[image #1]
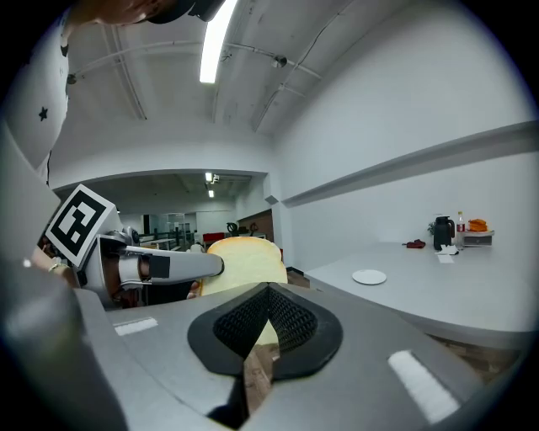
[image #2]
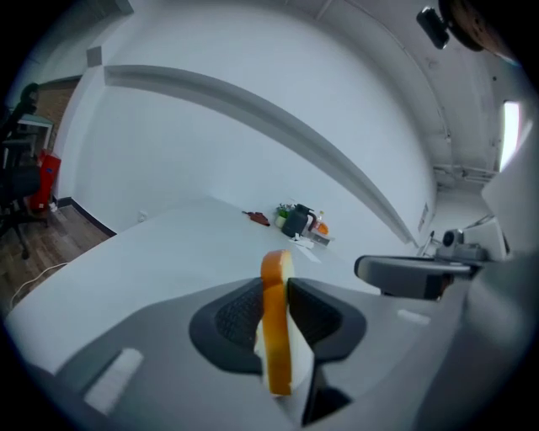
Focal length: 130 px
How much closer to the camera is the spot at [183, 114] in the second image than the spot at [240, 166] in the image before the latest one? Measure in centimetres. 159 cm.
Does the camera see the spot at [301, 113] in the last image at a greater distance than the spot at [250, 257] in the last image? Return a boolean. True
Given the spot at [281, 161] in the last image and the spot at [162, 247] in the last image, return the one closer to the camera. The spot at [162, 247] in the last image.
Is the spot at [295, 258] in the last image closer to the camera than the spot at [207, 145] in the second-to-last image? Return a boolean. True
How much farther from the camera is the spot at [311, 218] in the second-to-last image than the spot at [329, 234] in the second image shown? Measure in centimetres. 72 cm.
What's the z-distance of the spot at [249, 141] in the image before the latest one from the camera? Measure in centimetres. 230 cm.
